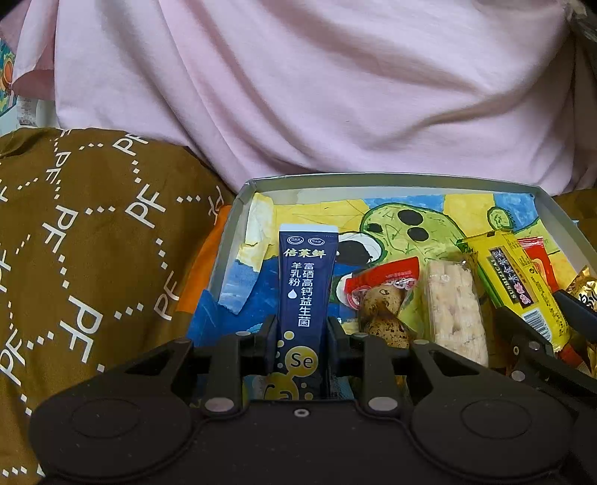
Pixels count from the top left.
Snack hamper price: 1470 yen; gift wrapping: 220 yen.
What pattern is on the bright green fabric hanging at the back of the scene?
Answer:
The fabric at the back is plain pale pink, not green.
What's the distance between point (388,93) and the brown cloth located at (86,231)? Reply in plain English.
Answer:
About 29.3 cm.
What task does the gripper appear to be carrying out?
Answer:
It appears to be picking up or placing a slim packet at a tray of packaged snacks.
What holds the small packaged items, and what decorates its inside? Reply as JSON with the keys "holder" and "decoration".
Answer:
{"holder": "shallow tray or box with a grey rim", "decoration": "colourful cartoon-like picture"}
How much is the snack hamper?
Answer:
The snack hamper is 1470 yen.
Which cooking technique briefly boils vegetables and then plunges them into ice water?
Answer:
Blanching
